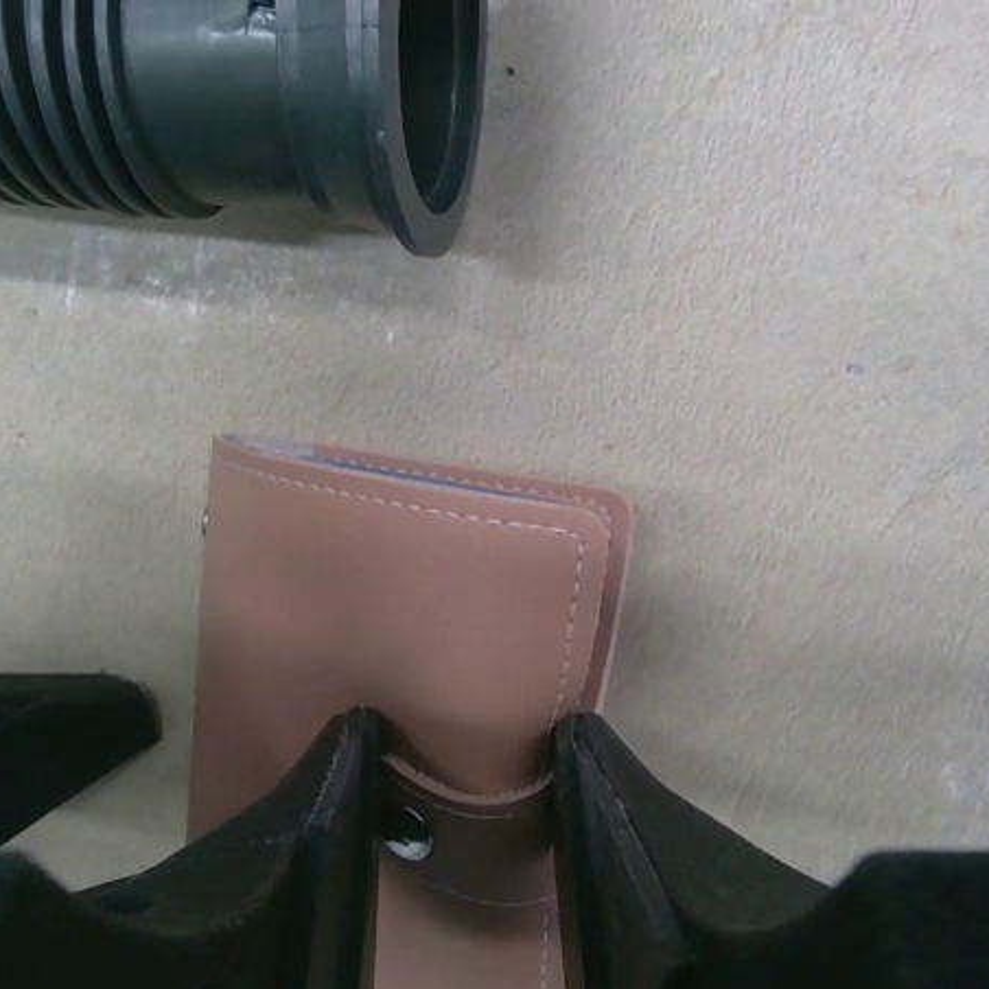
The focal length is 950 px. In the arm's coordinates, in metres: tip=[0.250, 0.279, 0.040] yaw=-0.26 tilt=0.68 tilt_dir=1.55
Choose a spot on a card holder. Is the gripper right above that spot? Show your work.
Card holder: at (416, 602)
Going straight down, the gripper lands at: (473, 706)
Error right in the picture ~ -0.009 m
Error up in the picture ~ 0.015 m
Picture right, in the arm's axes = (cos(yaw), sin(yaw)) = (cos(-0.26), sin(-0.26)) = (0.966, -0.257)
Picture up, in the arm's axes = (-sin(yaw), cos(yaw)) = (0.257, 0.966)
Move = error right * picture right + error up * picture up = -0.009 * (0.966, -0.257) + 0.015 * (0.257, 0.966) = (-0.005, 0.017) m
Target = tip + move = (0.250, 0.279) + (-0.005, 0.017) = (0.245, 0.296) m
Length of the move = sqrt((-0.005)**2 + 0.017**2) = 0.018 m
Lined up (within 0.02 m)? 0.018 < 0.02, so yes
